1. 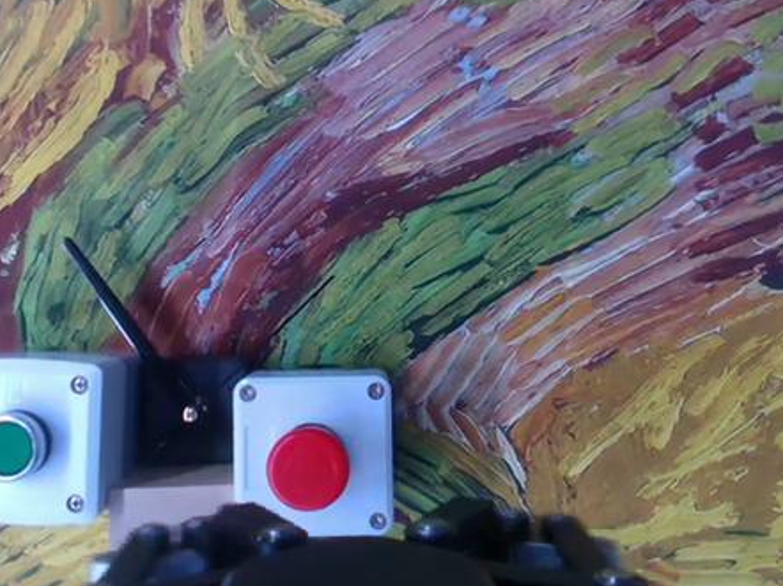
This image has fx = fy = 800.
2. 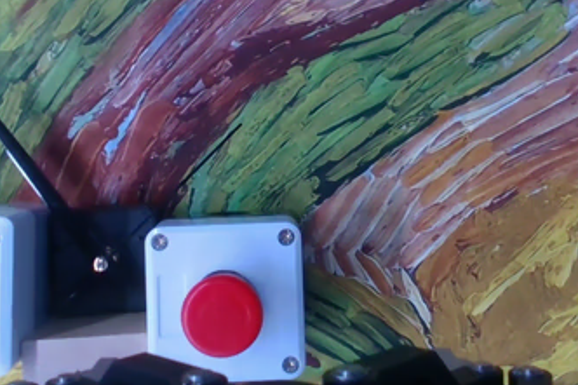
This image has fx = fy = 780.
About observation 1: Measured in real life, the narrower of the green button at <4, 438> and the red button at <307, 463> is the green button.
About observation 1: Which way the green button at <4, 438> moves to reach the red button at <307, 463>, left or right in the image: right.
